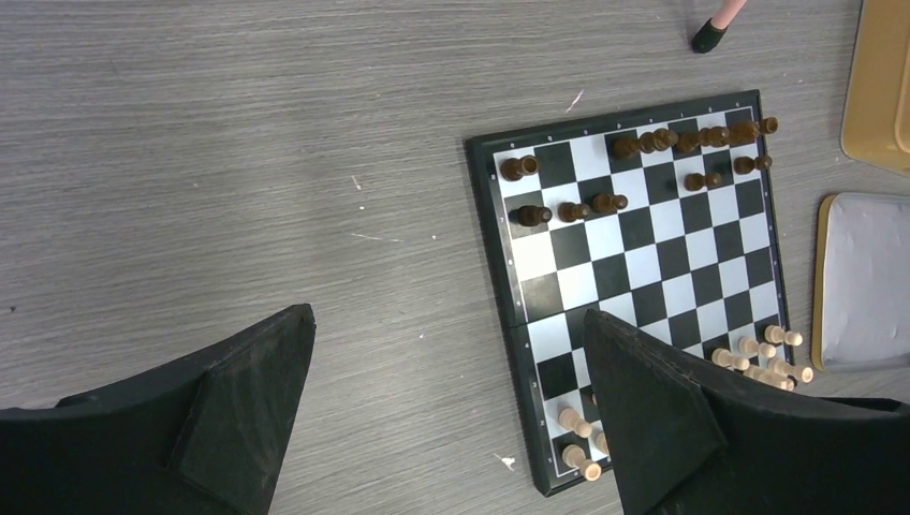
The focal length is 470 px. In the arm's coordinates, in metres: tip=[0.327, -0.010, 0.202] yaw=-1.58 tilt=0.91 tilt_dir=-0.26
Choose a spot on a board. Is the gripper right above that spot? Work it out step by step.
Board: pixel (671, 263)
Spot straight below the gripper: (371, 283)
Offset right in the image ≈ 0.248 m
Offset up in the image ≈ 0.013 m
Image right, in the arm's axes = (cos(yaw), sin(yaw)) = (cos(-1.58), sin(-1.58)) = (-0.009, -1.000)
Image up, in the arm's axes = (-sin(yaw), cos(yaw)) = (1.000, -0.009)
Move = offset right × image right + offset up × image up = 0.248 × (-0.009, -1.000) + 0.013 × (1.000, -0.009) = (0.011, -0.248) m
Target = tip + move = (0.327, -0.010) + (0.011, -0.248) = (0.338, -0.258) m
Distance to move = √(0.011² + (-0.248)²) = 0.248 m
Lined up (within 0.02 m)? 0.248 ≥ 0.02, so no
